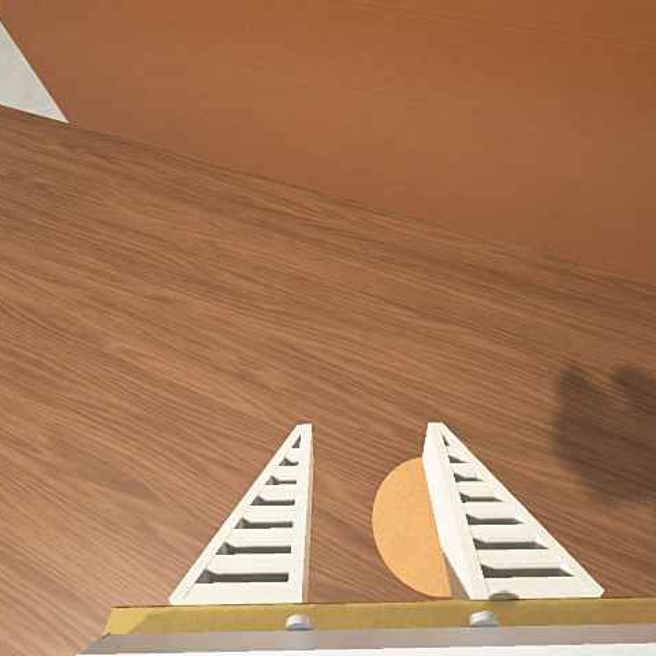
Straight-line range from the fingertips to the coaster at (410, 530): 25 cm.
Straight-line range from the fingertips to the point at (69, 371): 42 cm.
